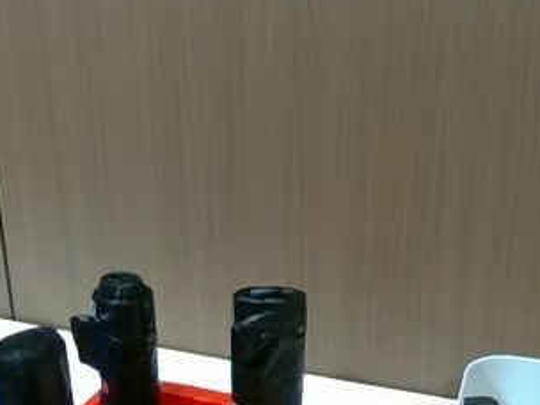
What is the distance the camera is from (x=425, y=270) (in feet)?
1.927

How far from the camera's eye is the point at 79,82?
64.7cm

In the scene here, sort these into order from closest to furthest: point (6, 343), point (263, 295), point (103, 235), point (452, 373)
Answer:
point (6, 343) < point (263, 295) < point (452, 373) < point (103, 235)

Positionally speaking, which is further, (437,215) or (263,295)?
(437,215)

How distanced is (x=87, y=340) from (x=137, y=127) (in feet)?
0.808

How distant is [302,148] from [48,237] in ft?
0.942

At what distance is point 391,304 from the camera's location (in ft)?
1.991

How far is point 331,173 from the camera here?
1.934ft

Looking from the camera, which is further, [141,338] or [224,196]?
[224,196]

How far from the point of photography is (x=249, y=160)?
24.10 inches

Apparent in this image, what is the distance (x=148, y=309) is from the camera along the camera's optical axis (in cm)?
45.4

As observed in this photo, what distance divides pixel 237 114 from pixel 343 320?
20.6cm

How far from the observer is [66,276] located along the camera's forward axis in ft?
2.355

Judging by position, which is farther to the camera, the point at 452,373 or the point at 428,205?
the point at 452,373

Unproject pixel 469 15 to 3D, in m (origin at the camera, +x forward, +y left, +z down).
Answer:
(0.515, -0.149, -0.140)

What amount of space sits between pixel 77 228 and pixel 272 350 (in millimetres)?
344

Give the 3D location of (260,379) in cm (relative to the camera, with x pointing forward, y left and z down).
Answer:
(42.0, 0.6, 10.6)

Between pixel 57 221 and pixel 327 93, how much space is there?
12.08 inches

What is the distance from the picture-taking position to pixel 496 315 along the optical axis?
577mm

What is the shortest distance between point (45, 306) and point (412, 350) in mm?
382

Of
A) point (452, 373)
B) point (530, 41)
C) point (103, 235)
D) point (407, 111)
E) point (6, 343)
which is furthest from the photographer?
point (103, 235)

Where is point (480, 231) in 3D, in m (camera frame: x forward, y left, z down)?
(0.561, -0.171, 0.024)

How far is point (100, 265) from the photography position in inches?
27.54
